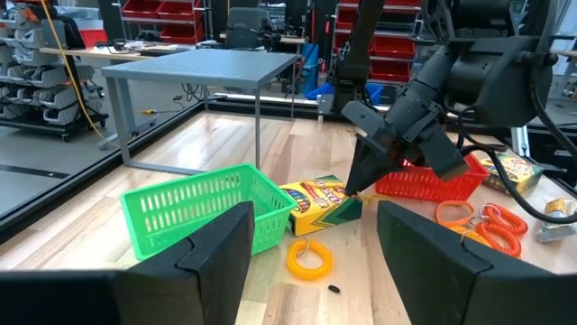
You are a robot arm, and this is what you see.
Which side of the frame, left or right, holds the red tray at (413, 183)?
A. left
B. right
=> B
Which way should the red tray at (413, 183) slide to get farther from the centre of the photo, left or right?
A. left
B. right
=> B
